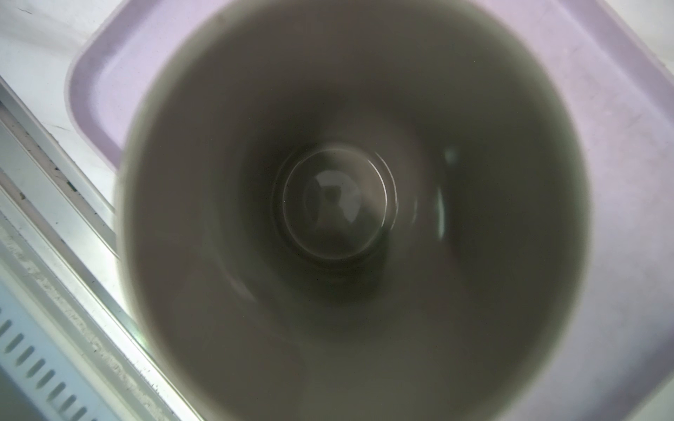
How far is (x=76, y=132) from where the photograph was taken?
15.8 cm

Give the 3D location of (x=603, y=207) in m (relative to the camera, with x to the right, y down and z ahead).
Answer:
(0.176, 0.004, 0.151)

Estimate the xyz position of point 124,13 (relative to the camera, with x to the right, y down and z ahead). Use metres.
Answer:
(-0.128, -0.109, 0.147)

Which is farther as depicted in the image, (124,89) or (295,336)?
(124,89)

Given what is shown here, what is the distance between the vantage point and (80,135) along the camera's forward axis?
0.520ft

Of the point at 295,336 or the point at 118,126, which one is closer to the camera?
the point at 295,336

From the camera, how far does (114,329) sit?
0.16 m

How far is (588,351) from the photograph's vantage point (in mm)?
154

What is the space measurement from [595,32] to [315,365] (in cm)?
23.6

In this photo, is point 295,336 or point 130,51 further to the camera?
point 130,51

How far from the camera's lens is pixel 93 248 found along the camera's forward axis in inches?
6.34

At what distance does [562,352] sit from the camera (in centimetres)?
15.4

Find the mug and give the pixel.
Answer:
(328, 219)

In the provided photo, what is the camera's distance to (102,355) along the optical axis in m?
0.16

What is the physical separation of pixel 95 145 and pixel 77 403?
6.49 inches

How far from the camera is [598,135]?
0.15 metres

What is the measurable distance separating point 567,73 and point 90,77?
304 millimetres

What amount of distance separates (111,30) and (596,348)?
0.36m
